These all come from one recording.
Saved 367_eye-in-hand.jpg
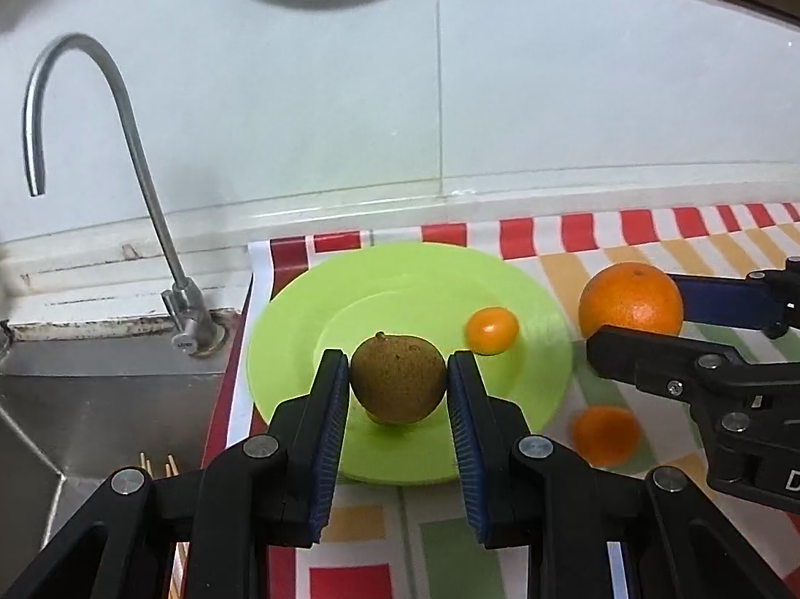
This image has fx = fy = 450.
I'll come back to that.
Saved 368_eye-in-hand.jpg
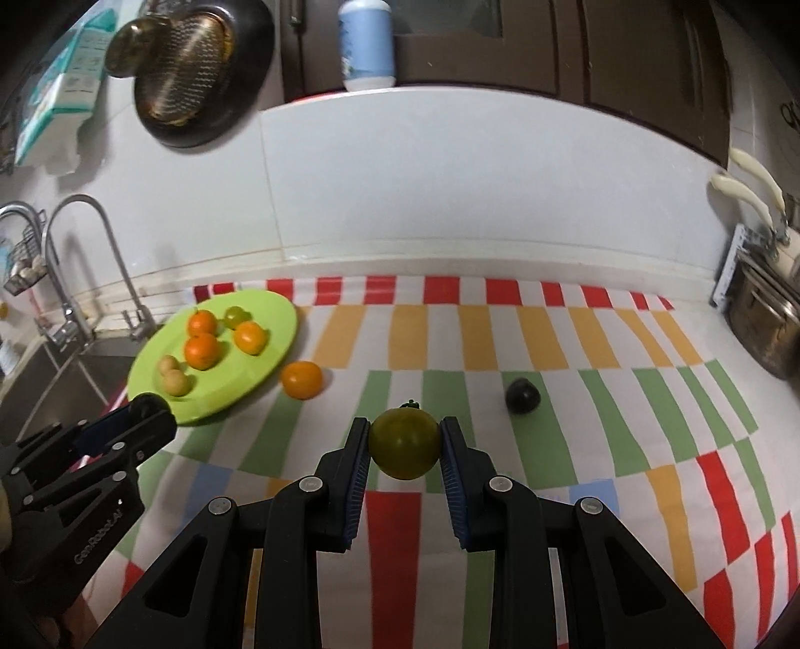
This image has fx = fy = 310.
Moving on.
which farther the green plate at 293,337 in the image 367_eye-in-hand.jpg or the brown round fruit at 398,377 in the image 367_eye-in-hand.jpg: the green plate
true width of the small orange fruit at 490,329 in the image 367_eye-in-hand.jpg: 38 millimeters
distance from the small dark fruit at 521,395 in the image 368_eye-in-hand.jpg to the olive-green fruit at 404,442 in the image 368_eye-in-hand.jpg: 145 millimeters
